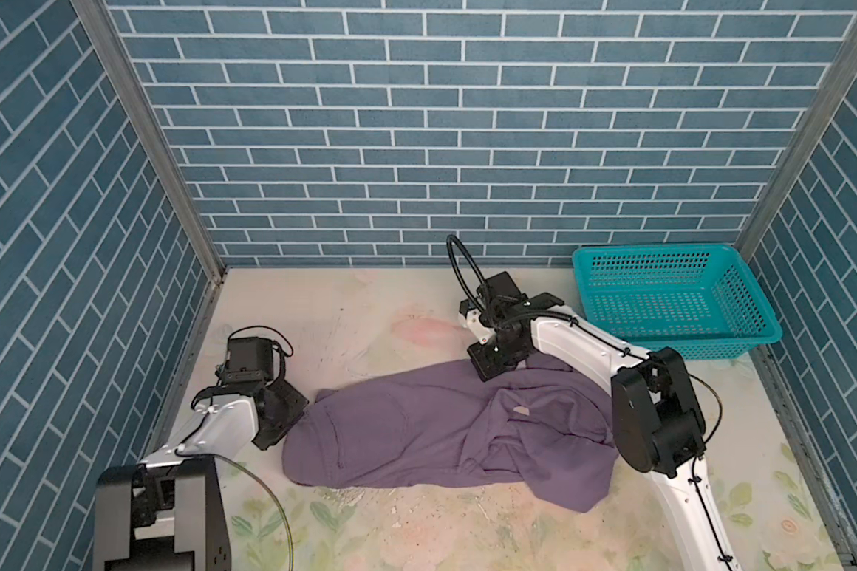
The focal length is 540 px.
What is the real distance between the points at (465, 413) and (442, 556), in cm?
24.2
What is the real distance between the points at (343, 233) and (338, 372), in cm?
32.4
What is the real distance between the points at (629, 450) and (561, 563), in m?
0.30
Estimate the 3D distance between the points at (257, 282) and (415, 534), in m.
0.69
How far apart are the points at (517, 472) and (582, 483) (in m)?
0.11
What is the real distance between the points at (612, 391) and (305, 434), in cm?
50.4
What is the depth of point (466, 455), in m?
0.90
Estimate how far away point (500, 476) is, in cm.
91.1
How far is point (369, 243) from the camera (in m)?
1.23
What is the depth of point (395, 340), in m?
1.11
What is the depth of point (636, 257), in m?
1.15
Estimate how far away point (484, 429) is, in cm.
93.2
